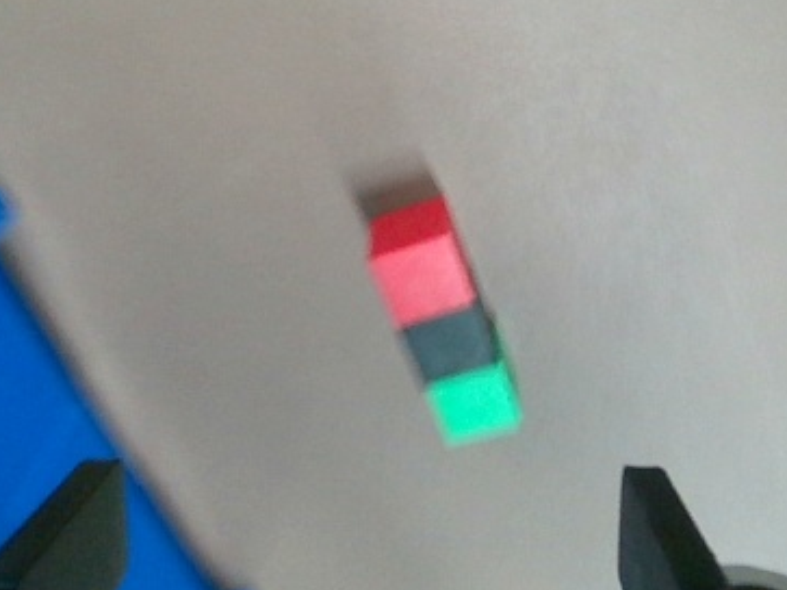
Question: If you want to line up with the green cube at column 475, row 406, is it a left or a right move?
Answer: Right, no doubt.

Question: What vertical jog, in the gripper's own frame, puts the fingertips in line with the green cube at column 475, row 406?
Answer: It's 4.3 centimetres down in the gripper's frame.

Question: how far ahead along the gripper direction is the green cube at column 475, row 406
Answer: About 19.2 centimetres along the axis.

